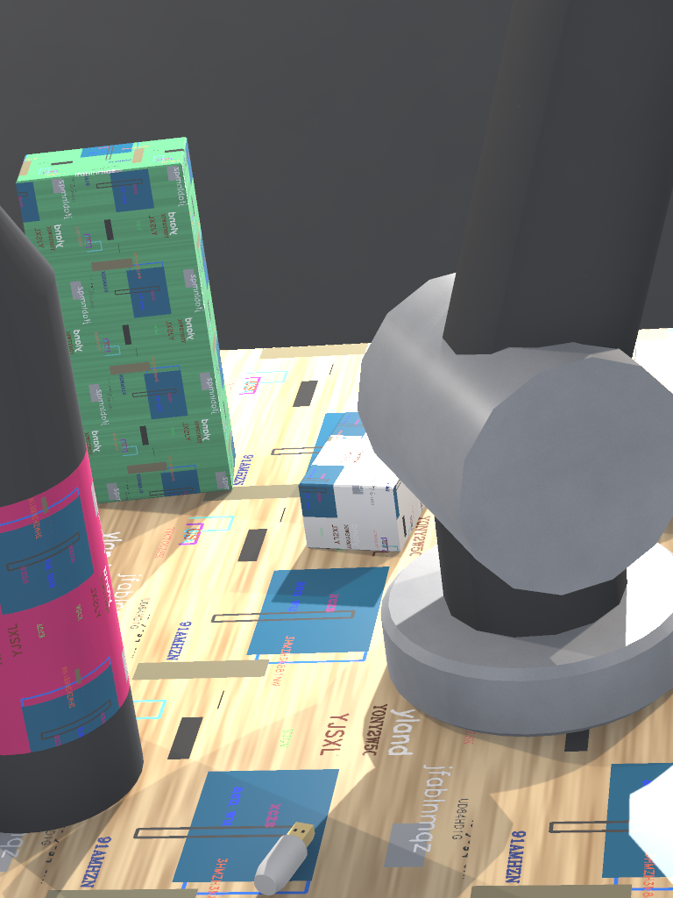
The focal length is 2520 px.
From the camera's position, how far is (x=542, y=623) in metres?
1.10

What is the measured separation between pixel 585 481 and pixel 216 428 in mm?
316

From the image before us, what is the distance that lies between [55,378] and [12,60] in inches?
29.05

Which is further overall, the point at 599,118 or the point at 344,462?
the point at 344,462

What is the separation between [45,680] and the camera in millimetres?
1042

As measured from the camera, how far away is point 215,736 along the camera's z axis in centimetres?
112.3

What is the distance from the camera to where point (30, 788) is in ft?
3.49

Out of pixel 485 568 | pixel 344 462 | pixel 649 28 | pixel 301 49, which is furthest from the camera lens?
pixel 301 49

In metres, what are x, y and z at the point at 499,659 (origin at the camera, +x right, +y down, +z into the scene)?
(0.070, 0.090, 1.086)

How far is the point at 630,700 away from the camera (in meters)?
1.09

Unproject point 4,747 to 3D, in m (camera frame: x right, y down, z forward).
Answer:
(-0.139, 0.125, 1.053)

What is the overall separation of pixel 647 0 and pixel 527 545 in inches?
9.03

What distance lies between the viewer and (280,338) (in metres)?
1.76

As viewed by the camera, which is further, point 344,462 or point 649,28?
point 344,462

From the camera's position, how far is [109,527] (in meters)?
1.31

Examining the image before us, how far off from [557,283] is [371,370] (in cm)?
11.6

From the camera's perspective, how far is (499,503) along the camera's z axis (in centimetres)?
104.0

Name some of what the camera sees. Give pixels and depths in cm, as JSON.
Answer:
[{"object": "box", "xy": [135, 314], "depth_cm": 129.0}]
